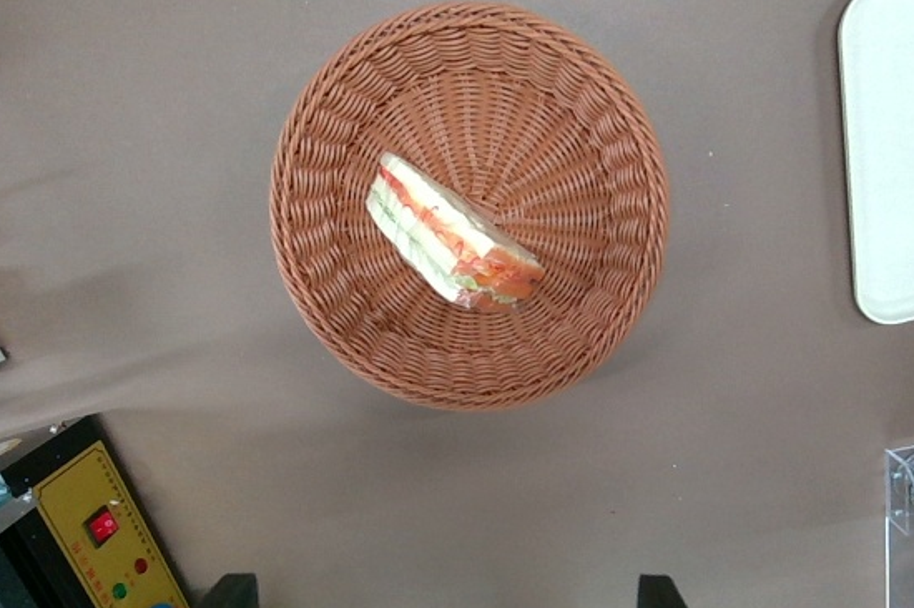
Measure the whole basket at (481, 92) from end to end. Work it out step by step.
Actual size ≈ 29.0 cm
Edge pixels: (469, 4), (469, 409)
Size in the image = 409 - 4 = 405 px
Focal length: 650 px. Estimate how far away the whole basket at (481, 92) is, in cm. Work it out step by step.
Depth = focal length × actual size / size in the image = 650 × 29.0 / 405 = 46.5 cm
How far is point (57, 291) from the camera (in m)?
0.55
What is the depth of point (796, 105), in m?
0.50
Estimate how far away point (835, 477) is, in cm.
60.8
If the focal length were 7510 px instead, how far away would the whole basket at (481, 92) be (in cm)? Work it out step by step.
Depth = focal length × actual size / size in the image = 7510 × 29.0 / 405 = 537.8 cm
